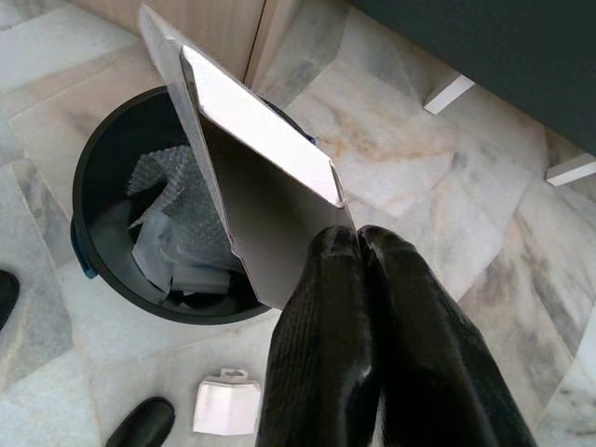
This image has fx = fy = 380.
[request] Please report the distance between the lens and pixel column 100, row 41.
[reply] around 27.6 in
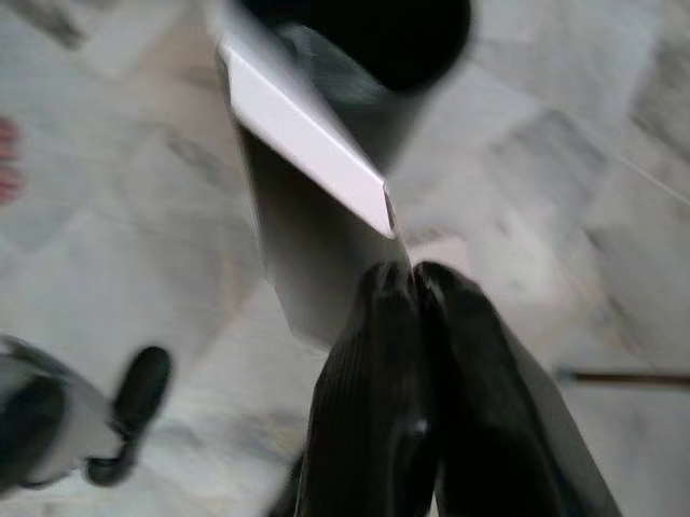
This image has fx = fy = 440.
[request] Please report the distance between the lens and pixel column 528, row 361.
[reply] around 2.5 in
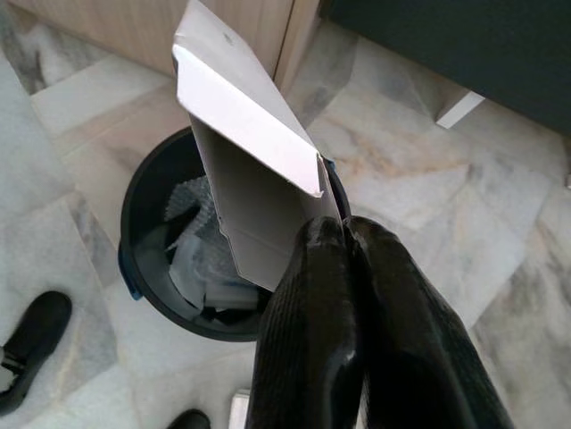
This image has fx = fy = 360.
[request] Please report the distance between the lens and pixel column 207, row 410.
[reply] around 25.2 in
